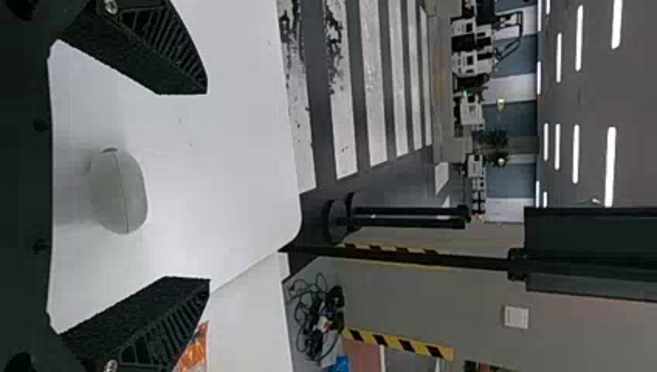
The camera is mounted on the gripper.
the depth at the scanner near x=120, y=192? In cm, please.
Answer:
around 23.7 centimetres
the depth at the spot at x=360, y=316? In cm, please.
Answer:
around 240.8 centimetres
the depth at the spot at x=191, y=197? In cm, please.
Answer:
around 38.6 centimetres
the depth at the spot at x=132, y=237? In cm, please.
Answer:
around 32.2 centimetres
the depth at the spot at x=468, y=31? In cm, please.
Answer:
around 801.8 centimetres
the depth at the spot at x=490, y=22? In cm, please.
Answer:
around 872.6 centimetres
